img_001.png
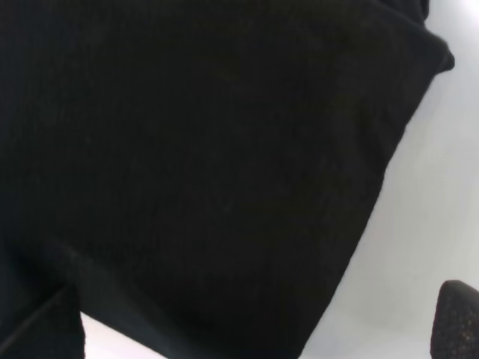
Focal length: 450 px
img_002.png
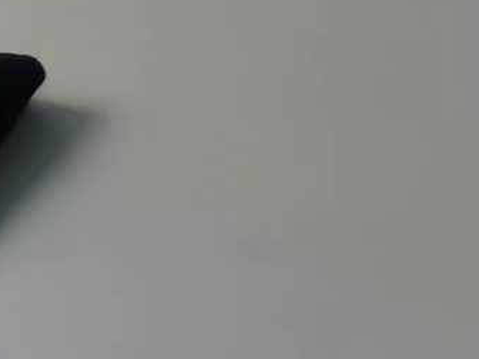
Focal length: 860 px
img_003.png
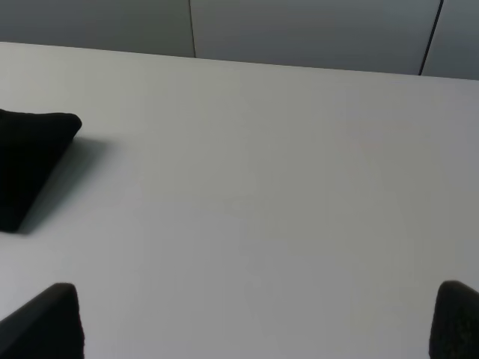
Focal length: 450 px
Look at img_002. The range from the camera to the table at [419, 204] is 48.7 centimetres.
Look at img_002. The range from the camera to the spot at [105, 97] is 57.3 centimetres.
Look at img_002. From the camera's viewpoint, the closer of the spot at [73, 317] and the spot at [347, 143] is the spot at [73, 317].
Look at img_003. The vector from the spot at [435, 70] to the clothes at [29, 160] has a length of 60.0 centimetres.
